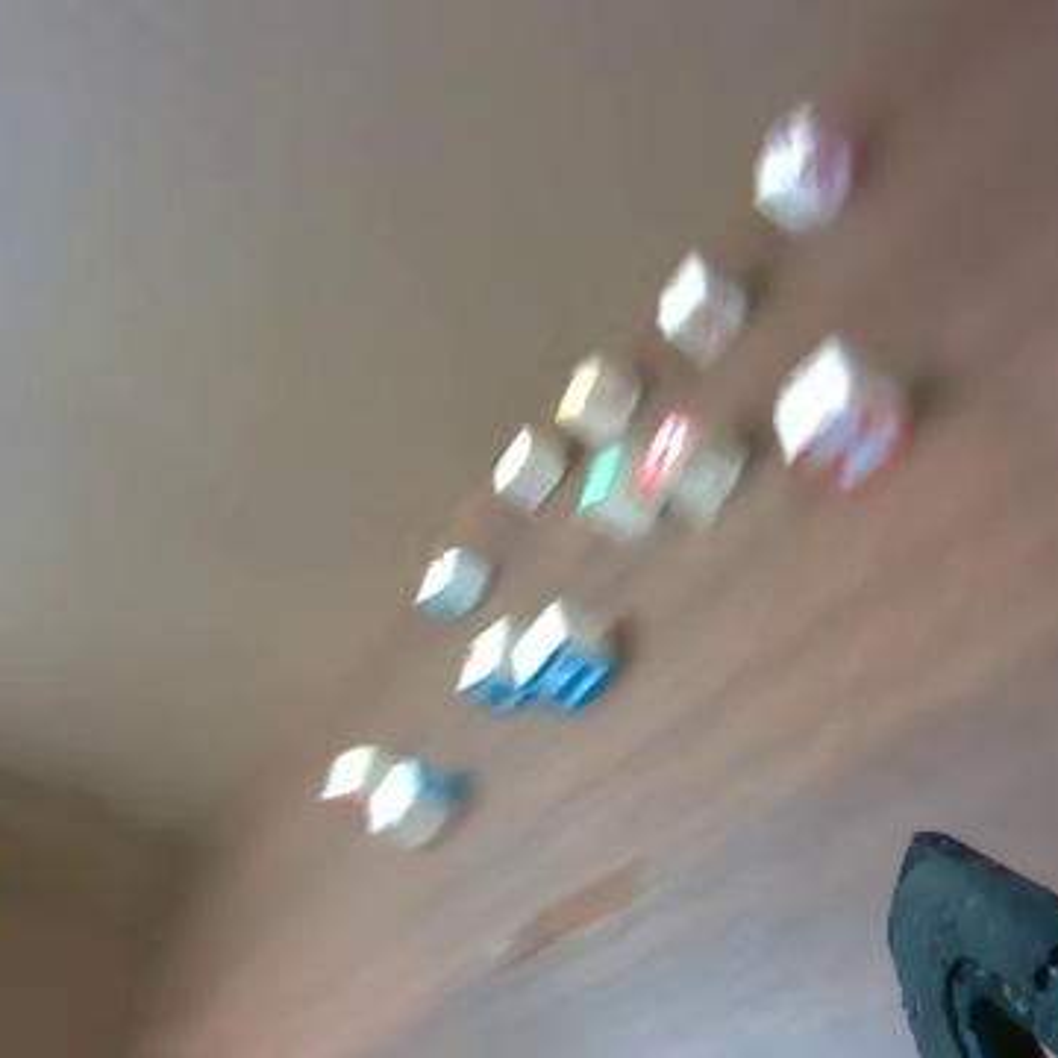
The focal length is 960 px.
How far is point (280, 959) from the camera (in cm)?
62.1
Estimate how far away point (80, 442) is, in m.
0.724
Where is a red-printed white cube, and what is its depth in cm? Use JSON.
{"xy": [839, 401], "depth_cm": 32.0}
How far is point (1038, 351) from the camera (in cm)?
29.1
